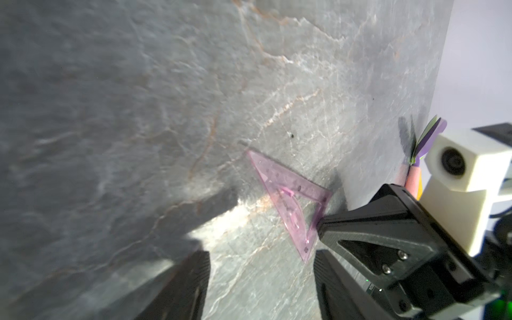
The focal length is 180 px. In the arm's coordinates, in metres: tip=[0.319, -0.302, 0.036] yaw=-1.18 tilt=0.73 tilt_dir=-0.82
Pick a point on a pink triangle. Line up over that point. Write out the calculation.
Pink triangle: pixel (283, 183)
Going straight down, the gripper lands at: (236, 239)
Offset right in the picture ≈ 0.040 m
Offset up in the picture ≈ 0.024 m
Picture right, in the arm's axes = (cos(yaw), sin(yaw)) = (cos(-1.18), sin(-1.18)) = (0.381, -0.925)
Picture up, in the arm's axes = (-sin(yaw), cos(yaw)) = (0.925, 0.381)
Move = offset right * picture right + offset up * picture up = 0.040 * (0.381, -0.925) + 0.024 * (0.925, 0.381) = (0.037, -0.028) m
Goal = tip + move = (0.319, -0.302) + (0.037, -0.028) = (0.356, -0.330) m
Distance to move = sqrt(0.037^2 + (-0.028)^2) = 0.046 m
Lined up before moving (within 0.02 m)? 0.046 >= 0.02, so no
